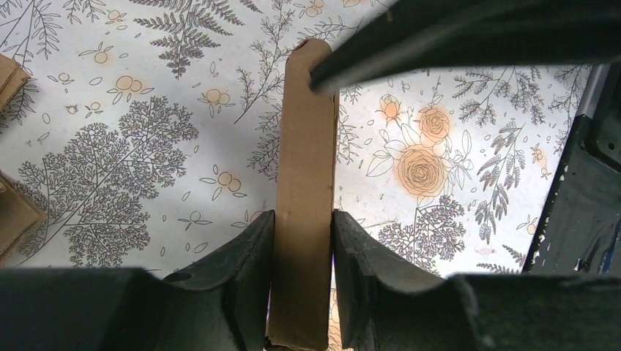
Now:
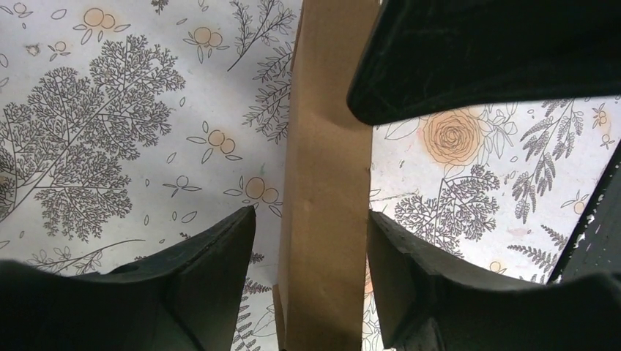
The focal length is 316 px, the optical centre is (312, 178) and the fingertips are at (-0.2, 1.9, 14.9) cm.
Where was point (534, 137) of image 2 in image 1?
[488, 172]
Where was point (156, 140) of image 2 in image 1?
[173, 181]
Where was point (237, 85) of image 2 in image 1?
[242, 134]
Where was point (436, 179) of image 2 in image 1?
[411, 208]
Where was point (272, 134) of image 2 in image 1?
[272, 174]
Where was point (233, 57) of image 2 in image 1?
[238, 112]
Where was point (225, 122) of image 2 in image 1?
[232, 165]
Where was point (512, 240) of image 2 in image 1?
[479, 259]
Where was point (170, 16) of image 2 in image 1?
[187, 81]
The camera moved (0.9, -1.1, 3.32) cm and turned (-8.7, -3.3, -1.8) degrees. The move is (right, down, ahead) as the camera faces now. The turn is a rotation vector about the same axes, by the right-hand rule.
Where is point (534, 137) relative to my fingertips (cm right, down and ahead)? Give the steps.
Match in image 1: (488, 172)
Lens distortion: small
Corrected for the turn = (488, 172) rotated by (8.7, 3.3, 1.8) degrees = (516, 129)
Shift in x = 516 - 534 = -18 px
Pixels from centre = 516 - 312 = 204 px
Depth = (focal length * move right - pixels from centre * move ahead) / shift = (316 * 0.9 - 204 * 3.32) / (-18) = (284.4 - 677.28) / (-18) = -392.88 / (-18) = 21.8 cm
Right of the camera: about 15.6 cm
Down from the camera: about -2.9 cm
From the fingertips = (right, down, depth) - fingertips = (15.6, -2.9, 21.8) - (-0.2, 1.9, 14.9) = (15.8, -4.8, 6.9) cm
Between the fingers? no
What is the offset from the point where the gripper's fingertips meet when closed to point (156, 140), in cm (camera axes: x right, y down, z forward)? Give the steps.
Match in image 1: (173, 181)
Lens distortion: small
Corrected for the turn = (173, 181) rotated by (8.7, 3.3, 1.8) degrees = (194, 129)
Shift in x = 194 - 156 = 38 px
Pixels from centre = 194 - 312 = -118 px
Depth = (focal length * move right - pixels from centre * move ahead) / shift = (316 * 0.9 - (-118) * 3.32) / 38 = (284.4 - (-391.76)) / 38 = 676.16 / 38 = 17.8 cm
Right of the camera = (x - centre x) * depth / focal length = (156 - 312) * 17.8 / 316 = -8.8 cm
Down from the camera = (y - centre y) * depth / focal length = (140 - 178) * 17.8 / 316 = -2.1 cm
From the fingertips = (right, down, depth) - fingertips = (-8.8, -2.1, 17.8) - (-0.2, 1.9, 14.9) = (-8.6, -4.0, 2.9) cm
Between the fingers? no
